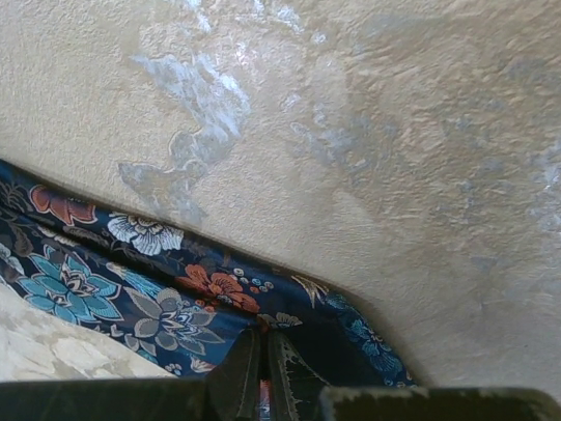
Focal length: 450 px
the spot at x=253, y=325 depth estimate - 13.9 centimeters
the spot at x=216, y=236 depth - 13.6 centimeters
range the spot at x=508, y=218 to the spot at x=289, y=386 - 5.8 centimeters
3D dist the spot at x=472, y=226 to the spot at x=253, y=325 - 7.2 centimeters
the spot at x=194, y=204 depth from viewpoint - 13.2 centimeters
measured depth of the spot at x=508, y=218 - 9.7 centimeters
